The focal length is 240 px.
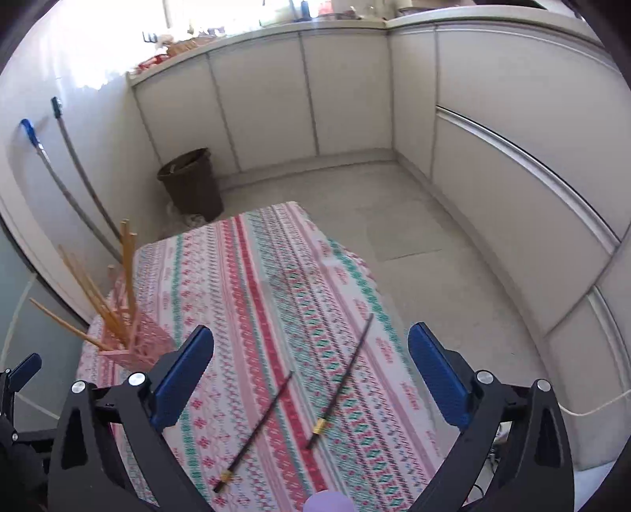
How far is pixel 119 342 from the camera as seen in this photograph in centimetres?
26.3

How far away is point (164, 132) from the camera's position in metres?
0.91

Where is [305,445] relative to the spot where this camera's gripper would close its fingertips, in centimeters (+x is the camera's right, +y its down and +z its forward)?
(-0.8, 17.6, 9.0)

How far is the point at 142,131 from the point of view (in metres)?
0.83

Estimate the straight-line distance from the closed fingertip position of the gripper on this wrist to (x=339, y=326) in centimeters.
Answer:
20.9

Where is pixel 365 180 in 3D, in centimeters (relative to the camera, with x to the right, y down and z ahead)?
(26.1, -38.4, 110.6)

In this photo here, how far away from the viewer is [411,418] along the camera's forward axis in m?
0.22

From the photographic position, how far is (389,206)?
943mm

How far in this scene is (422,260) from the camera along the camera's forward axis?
0.72m

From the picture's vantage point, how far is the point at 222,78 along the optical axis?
0.79 m

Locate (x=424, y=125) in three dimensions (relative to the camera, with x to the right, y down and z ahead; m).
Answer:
(0.448, -0.535, 0.776)

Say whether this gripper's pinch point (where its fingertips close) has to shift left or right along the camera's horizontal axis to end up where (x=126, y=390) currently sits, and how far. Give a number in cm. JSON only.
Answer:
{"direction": "left", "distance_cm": 6.1}

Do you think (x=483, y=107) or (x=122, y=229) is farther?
(x=483, y=107)

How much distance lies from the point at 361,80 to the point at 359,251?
80.6 centimetres

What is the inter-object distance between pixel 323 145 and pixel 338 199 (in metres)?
0.33

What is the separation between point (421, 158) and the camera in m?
0.90

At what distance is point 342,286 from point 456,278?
486 mm

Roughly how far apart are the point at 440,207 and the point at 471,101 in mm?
496

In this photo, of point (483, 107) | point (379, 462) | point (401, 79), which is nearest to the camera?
point (379, 462)

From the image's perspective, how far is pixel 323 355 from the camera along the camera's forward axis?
0.30m

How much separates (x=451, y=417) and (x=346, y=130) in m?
1.23

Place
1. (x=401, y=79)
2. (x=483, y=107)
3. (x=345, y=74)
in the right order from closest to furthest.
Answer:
(x=483, y=107) < (x=401, y=79) < (x=345, y=74)

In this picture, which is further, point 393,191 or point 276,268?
point 393,191

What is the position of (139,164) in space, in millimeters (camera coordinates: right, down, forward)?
(-779, -434, 837)

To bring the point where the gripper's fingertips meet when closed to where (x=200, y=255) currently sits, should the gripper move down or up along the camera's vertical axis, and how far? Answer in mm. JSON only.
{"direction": "up", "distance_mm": 48}

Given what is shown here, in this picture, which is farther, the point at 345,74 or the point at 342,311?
the point at 345,74

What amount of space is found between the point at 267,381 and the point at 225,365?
68mm
